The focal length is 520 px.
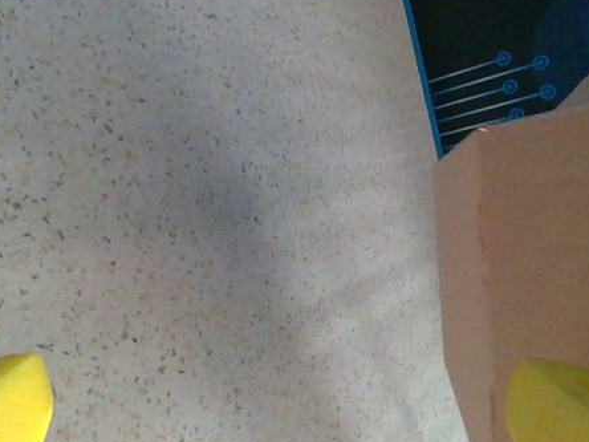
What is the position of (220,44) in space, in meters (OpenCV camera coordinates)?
(-0.046, -0.110, 0.316)

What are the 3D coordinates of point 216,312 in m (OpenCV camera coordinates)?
(-0.041, 0.048, 0.275)

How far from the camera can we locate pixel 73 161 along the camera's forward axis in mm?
216

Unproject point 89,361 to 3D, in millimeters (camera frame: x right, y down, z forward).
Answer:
(-84, 57, 209)

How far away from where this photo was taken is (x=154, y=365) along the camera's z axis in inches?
9.27

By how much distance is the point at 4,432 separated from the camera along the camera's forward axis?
3.14 inches

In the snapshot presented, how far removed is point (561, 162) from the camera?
0.12 meters

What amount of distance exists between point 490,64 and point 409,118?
0.16m

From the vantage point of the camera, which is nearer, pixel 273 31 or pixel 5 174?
pixel 5 174

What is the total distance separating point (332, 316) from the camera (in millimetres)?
373

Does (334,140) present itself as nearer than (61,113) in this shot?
No

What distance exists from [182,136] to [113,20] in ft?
0.22

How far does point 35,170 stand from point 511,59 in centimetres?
60.4

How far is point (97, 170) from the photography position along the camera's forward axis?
225mm

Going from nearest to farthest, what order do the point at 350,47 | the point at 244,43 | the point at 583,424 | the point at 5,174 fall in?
the point at 583,424 < the point at 5,174 < the point at 244,43 < the point at 350,47

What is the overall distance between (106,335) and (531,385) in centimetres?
17.6

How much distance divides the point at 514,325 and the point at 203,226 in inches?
7.29

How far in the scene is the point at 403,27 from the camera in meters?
0.63

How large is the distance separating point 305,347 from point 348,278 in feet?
0.27

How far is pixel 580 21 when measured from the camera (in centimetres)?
59.7

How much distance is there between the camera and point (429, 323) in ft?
1.72

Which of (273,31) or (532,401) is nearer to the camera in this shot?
(532,401)

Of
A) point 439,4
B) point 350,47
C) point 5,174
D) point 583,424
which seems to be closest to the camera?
point 583,424
